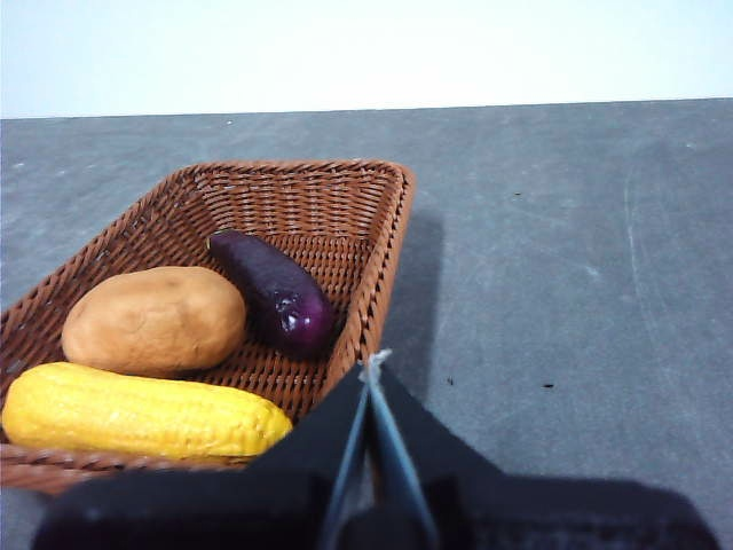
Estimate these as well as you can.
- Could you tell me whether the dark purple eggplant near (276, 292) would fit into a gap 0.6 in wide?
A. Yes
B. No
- B. No
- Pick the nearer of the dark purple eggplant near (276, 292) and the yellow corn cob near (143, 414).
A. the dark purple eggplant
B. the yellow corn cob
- B. the yellow corn cob
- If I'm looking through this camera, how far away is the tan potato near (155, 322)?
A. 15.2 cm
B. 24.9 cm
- B. 24.9 cm
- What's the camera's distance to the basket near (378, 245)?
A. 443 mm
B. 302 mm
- B. 302 mm
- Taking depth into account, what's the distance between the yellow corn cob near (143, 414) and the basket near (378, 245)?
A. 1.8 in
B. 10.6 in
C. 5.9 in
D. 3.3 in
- C. 5.9 in
